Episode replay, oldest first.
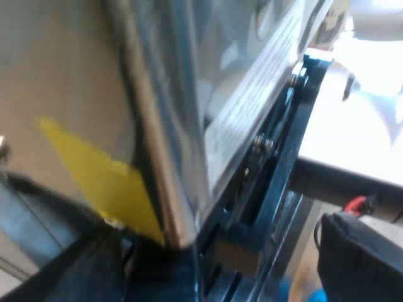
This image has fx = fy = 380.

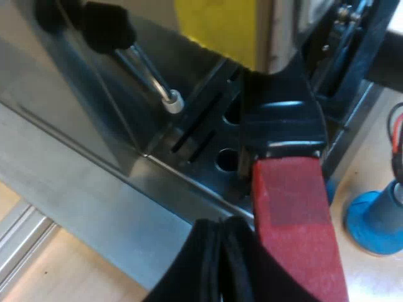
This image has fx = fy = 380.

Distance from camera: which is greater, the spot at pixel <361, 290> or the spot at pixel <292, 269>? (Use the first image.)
The spot at pixel <292, 269>
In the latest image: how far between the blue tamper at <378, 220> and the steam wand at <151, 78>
About 0.185 m
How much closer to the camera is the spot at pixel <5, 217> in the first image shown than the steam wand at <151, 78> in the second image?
0.042 m
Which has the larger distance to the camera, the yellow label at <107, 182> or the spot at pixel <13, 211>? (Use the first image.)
The spot at pixel <13, 211>
